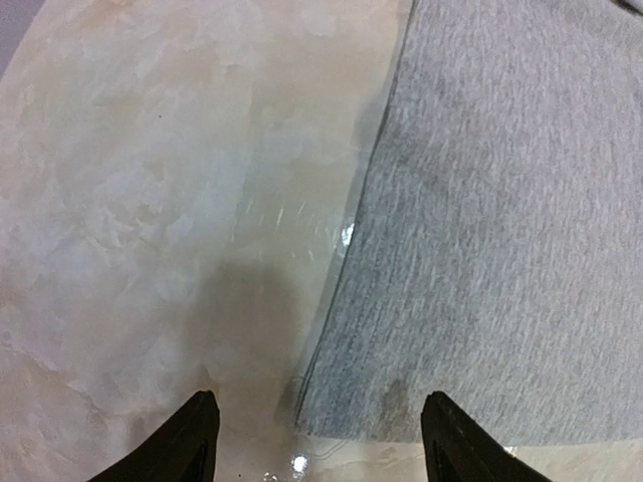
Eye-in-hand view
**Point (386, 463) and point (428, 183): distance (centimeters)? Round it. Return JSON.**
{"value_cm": 11}

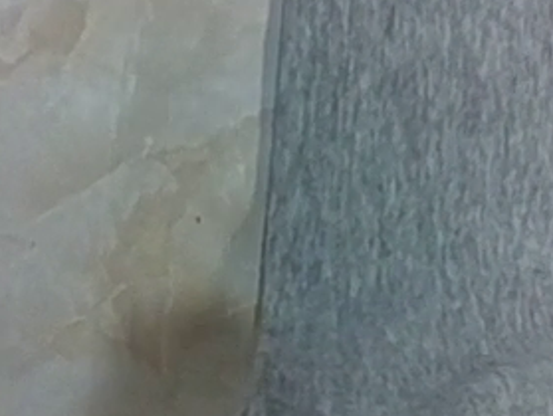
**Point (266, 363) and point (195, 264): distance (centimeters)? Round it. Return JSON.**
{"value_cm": 3}

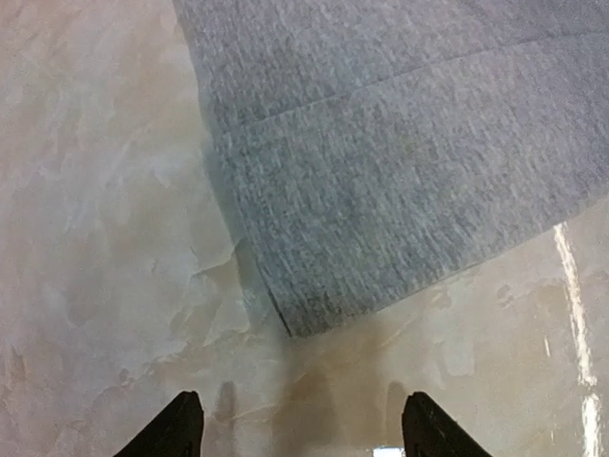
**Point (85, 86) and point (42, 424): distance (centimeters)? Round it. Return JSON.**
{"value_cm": 19}

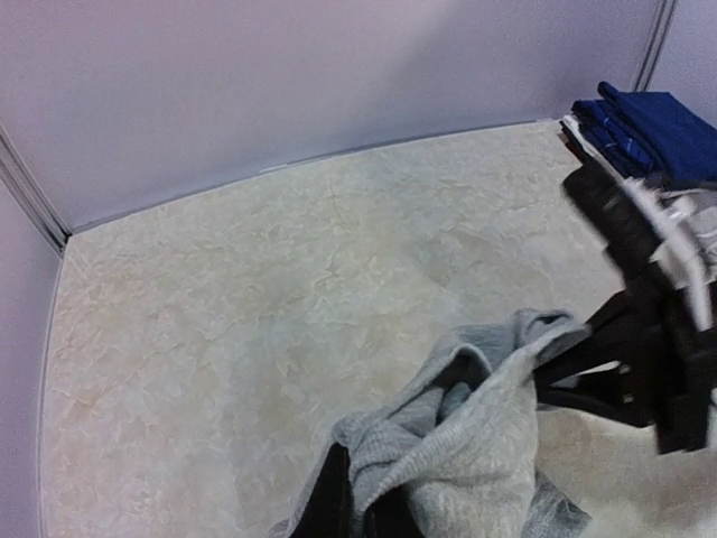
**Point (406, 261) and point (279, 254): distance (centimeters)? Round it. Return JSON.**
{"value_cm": 15}

